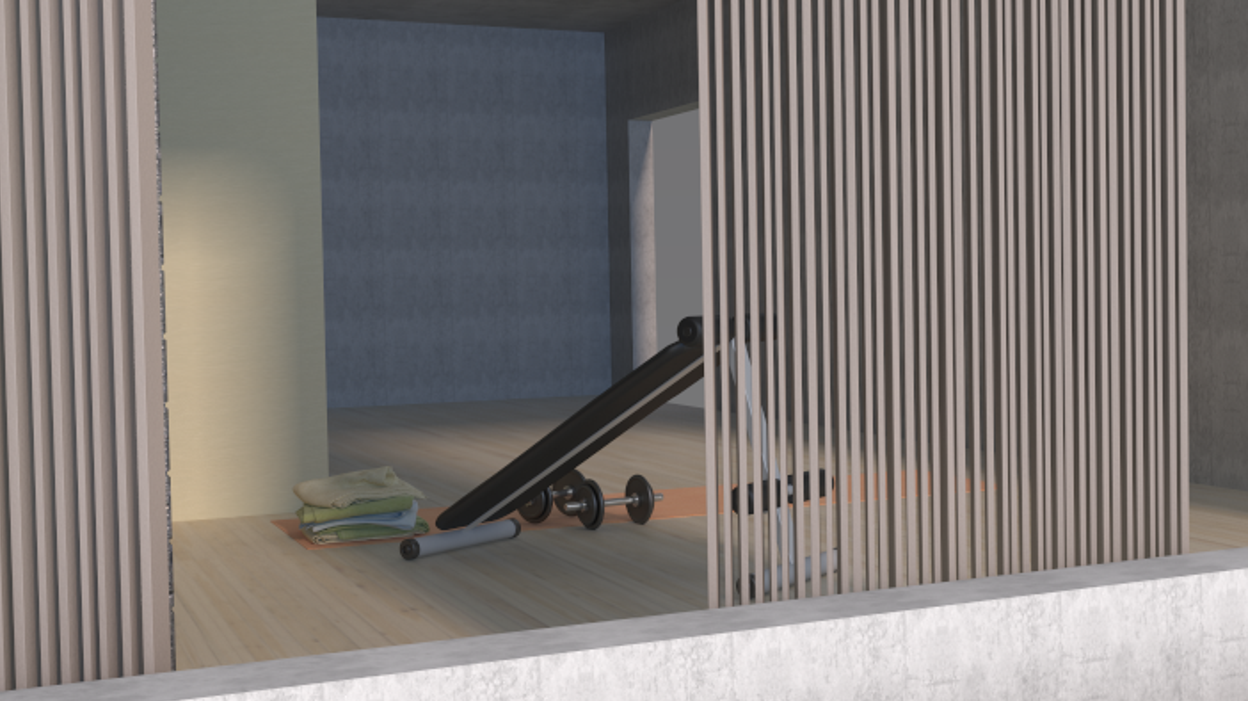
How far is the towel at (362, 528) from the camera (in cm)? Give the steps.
Endpoints: (308, 535), (430, 525)
Real size ≈ 42.1 cm
Apparent size = √((430 − 308)² + (535 − 525)²) = 122 px
Focal length ≈ 1580 px
Depth = focal length × real size / apparent size = 1580 × 42.1 / 122 = 545.2 cm
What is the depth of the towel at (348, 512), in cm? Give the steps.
Endpoints: (297, 516), (413, 505)
Real size ≈ 39.4 cm
Apparent size = √((413 − 297)² + (516 − 505)²) = 117 px
Depth = focal length × real size / apparent size = 1580 × 39.4 / 117 = 532.1 cm
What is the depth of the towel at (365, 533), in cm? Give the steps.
Endpoints: (303, 535), (429, 528)
Real size ≈ 43.2 cm
Apparent size = √((429 − 303)² + (535 − 528)²) = 126 px
Depth = focal length × real size / apparent size = 1580 × 43.2 / 126 = 541.7 cm
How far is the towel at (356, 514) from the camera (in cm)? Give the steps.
Endpoints: (297, 513), (415, 510)
Real size ≈ 40.4 cm
Apparent size = √((415 − 297)² + (513 − 510)²) = 118 px
Depth = focal length × real size / apparent size = 1580 × 40.4 / 118 = 540.9 cm
